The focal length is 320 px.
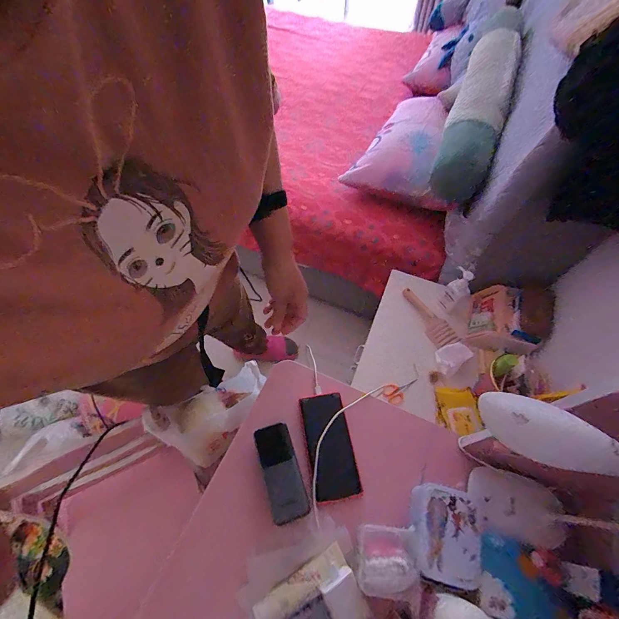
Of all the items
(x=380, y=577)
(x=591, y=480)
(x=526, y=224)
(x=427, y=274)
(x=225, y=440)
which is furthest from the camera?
(x=427, y=274)

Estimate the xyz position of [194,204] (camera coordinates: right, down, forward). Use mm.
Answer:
(-95, -86, 262)

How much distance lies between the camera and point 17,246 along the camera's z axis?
17.2cm

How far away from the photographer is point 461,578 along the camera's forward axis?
390mm

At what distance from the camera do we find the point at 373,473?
501mm

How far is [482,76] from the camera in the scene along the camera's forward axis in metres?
1.195

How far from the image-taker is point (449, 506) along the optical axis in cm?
43.2

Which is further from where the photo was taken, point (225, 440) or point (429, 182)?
point (429, 182)

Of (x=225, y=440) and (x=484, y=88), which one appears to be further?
(x=484, y=88)

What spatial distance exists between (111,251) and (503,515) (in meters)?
0.583

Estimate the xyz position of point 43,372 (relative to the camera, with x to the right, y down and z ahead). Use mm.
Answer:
(-162, 39, 194)

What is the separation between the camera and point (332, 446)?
52.0cm

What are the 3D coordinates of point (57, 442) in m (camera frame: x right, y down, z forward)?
(-0.774, 0.409, 0.979)

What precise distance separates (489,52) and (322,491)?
168.2 cm

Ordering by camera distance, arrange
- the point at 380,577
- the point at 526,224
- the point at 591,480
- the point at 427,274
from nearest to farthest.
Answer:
1. the point at 380,577
2. the point at 591,480
3. the point at 526,224
4. the point at 427,274

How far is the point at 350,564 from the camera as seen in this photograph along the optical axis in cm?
42.8

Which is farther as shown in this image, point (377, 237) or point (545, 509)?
point (377, 237)

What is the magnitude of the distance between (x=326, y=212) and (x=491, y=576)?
106.0 cm

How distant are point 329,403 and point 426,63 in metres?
1.933

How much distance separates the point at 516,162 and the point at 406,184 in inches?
14.29

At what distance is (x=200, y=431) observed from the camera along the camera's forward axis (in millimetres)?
738

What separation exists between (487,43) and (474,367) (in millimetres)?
1382

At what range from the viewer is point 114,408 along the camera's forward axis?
102.6 centimetres
